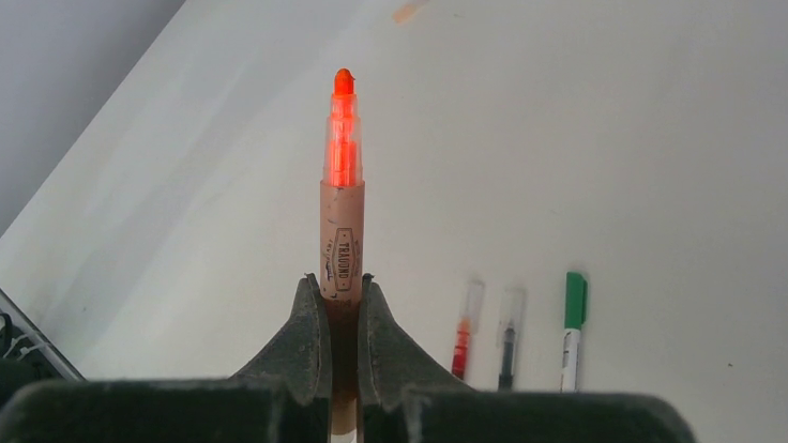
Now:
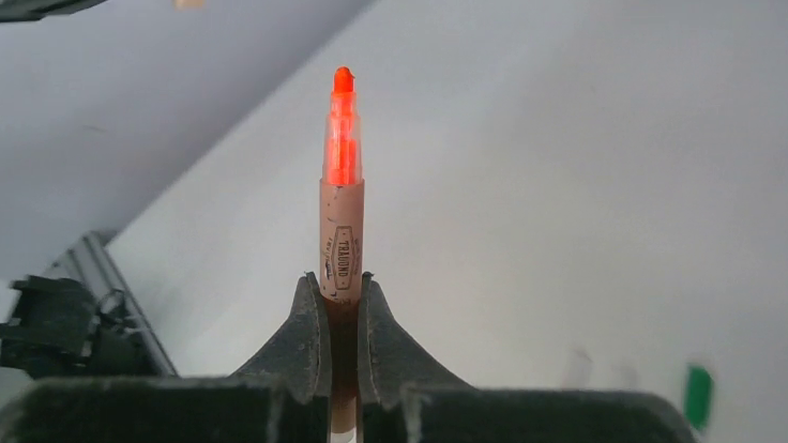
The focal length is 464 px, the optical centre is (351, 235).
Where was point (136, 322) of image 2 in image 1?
[32, 339]
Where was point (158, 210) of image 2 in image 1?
[33, 215]
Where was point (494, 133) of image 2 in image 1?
[371, 82]
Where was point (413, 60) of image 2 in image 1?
[282, 13]
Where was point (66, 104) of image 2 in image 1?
out of view
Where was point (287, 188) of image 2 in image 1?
[170, 170]
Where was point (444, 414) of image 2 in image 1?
on the gripper
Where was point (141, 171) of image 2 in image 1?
[4, 175]
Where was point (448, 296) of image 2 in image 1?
hidden
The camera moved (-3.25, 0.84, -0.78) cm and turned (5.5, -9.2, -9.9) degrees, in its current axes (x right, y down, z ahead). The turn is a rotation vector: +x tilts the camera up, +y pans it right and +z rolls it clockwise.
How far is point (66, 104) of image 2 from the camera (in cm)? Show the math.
Same point in image 1: out of view, so can't triangulate
Depth ≈ 64.2 cm
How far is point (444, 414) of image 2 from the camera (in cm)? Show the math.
Same point in image 1: it moves with the camera, so can't triangulate
Depth ≈ 3.3 cm
